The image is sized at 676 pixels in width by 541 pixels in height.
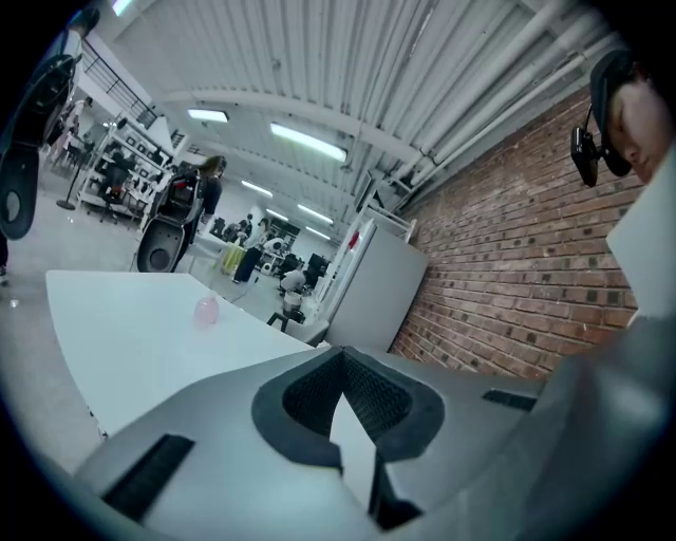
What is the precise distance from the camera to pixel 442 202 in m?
1.39

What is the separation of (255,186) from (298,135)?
2.91 metres

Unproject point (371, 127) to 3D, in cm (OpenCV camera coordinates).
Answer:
(38.1, -172.8, 156.3)

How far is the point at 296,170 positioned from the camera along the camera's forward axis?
11.015 feet

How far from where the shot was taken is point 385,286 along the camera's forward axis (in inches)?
41.92

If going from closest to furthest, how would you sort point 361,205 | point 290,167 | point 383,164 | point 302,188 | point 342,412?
point 342,412, point 383,164, point 361,205, point 290,167, point 302,188

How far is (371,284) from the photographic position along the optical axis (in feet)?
3.45

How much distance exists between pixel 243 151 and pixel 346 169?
3.21 meters

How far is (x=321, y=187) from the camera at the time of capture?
3.47m

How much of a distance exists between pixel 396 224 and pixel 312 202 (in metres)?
3.00

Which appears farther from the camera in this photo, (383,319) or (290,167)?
(290,167)

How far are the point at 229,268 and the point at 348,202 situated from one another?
299.0 cm

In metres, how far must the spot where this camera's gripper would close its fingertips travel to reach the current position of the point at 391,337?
1.12

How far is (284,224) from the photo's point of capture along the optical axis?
13.615 feet

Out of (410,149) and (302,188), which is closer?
(410,149)

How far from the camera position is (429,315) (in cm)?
94.6

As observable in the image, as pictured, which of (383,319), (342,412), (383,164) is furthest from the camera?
(383,164)

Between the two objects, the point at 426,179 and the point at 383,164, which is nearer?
the point at 426,179

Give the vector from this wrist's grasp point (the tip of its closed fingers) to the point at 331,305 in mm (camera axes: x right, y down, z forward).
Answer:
(-67, 194, 911)

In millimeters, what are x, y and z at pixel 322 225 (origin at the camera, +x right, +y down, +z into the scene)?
(-462, -1129, 4135)

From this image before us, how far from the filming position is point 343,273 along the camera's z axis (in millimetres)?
1097

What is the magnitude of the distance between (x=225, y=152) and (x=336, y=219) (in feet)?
11.83

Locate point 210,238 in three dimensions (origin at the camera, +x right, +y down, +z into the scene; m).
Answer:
(-1.562, -0.361, 1.604)

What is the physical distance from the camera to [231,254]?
9.503 feet

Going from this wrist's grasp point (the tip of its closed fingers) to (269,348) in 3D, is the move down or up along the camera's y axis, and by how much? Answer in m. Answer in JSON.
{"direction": "down", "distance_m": 0.208}

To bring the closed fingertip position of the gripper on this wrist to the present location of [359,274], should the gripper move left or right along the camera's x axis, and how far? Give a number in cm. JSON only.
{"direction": "right", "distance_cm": 12.1}

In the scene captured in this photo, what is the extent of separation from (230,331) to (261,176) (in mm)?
4780
